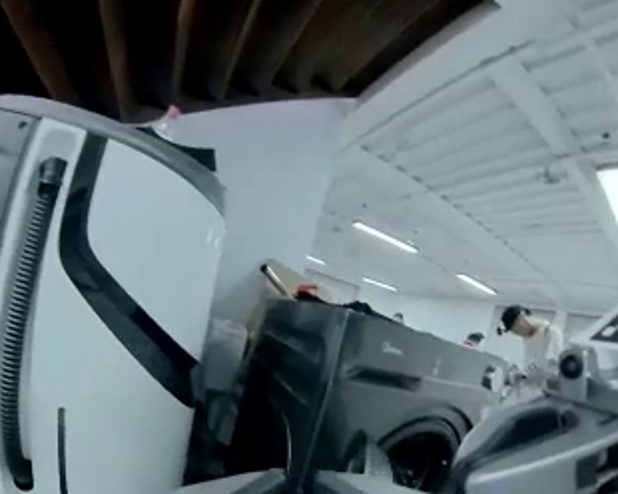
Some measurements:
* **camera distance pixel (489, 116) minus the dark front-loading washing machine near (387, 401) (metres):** 1.620
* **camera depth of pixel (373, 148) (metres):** 3.070
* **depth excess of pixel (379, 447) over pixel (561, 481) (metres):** 0.421
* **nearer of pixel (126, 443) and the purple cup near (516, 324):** Not in view.
